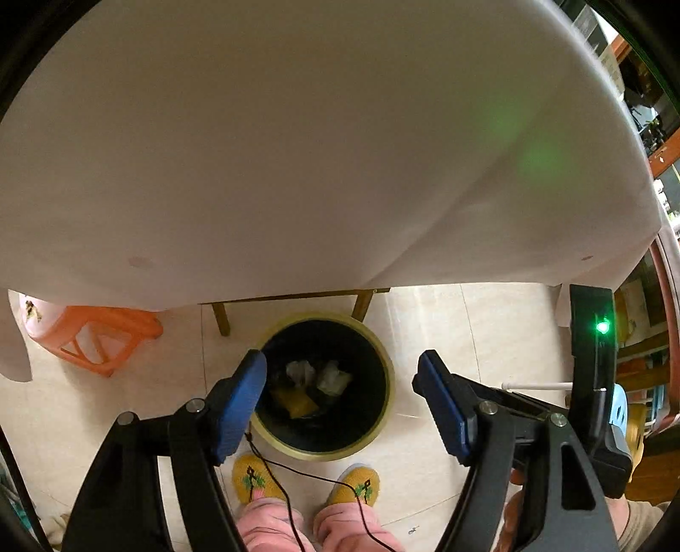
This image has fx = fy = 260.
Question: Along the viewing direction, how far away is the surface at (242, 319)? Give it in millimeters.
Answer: 608 mm.

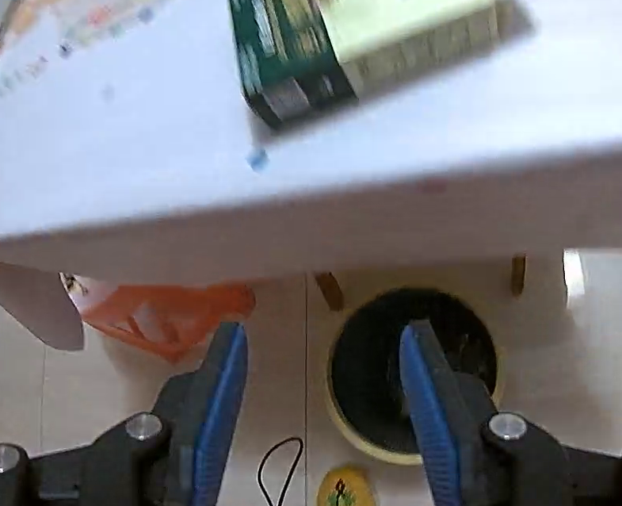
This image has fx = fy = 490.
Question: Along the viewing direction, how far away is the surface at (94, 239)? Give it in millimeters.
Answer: 297 mm.

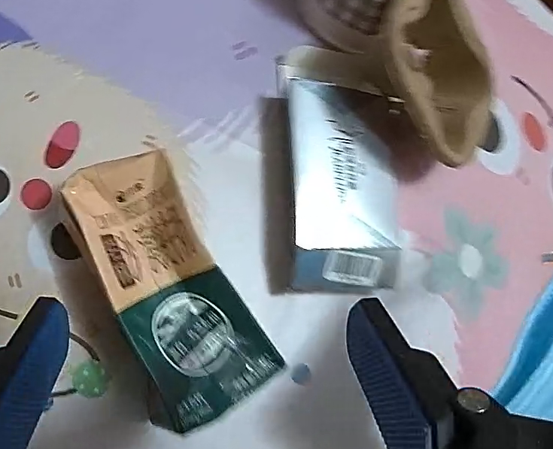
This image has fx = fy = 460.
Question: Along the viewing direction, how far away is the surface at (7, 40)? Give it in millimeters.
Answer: 193 mm.

